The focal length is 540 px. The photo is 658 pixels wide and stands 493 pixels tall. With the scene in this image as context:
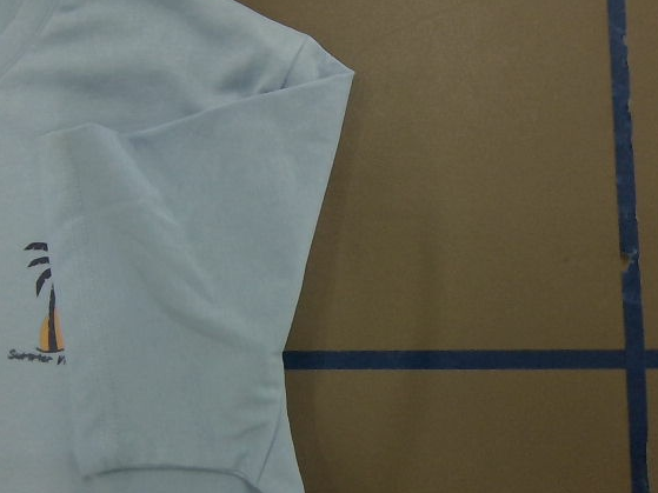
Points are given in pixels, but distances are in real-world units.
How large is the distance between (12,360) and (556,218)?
295 mm

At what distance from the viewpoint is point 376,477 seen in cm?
28.1

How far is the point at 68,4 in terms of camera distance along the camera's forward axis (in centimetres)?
29.8

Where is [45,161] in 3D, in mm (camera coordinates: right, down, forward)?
(-153, -46, 289)

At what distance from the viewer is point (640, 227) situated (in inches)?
11.46

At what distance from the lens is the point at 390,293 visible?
0.945ft

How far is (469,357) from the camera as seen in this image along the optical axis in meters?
0.29

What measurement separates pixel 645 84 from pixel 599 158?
0.05 m

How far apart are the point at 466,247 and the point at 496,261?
1.7 cm

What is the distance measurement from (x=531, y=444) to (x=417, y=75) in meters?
0.20

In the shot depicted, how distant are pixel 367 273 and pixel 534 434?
0.12m

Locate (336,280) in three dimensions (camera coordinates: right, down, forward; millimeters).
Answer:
(4, 18, 288)

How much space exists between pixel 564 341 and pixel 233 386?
0.17m

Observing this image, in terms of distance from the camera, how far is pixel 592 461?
0.925ft

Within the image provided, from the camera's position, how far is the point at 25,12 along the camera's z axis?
0.977ft

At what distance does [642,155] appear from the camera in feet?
0.96

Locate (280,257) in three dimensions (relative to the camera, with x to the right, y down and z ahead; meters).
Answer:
(-0.025, 0.006, 0.285)

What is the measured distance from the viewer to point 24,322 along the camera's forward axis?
0.926 feet
